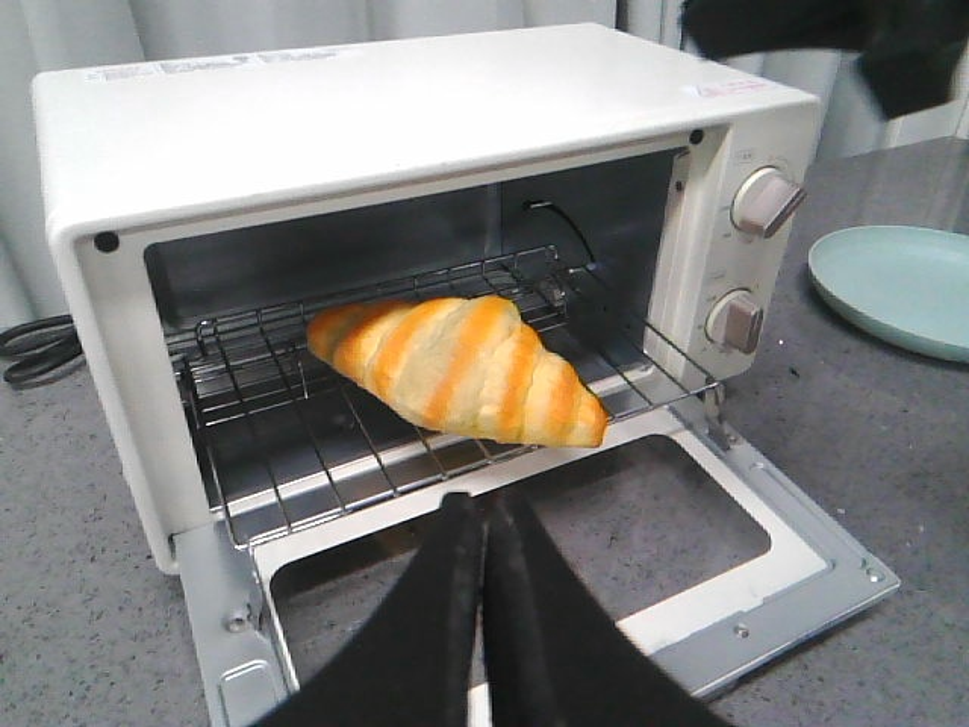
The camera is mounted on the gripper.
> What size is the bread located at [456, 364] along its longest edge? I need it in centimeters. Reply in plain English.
In the real world, the longest dimension of the bread located at [456, 364] is about 14.3 centimeters.
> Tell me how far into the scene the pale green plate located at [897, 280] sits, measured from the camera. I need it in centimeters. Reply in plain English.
From the lens, the pale green plate located at [897, 280] is about 61.3 centimeters away.
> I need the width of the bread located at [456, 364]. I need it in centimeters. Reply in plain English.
The bread located at [456, 364] has a width of 6.2 centimeters.
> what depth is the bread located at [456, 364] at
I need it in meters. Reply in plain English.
The depth of the bread located at [456, 364] is 0.330 meters.
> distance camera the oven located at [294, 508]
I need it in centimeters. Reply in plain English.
The z-distance from the camera to the oven located at [294, 508] is 36.0 centimeters.
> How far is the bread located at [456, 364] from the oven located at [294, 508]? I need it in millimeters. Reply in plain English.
A string stretched from the bread located at [456, 364] to the oven located at [294, 508] would measure 110 millimeters.
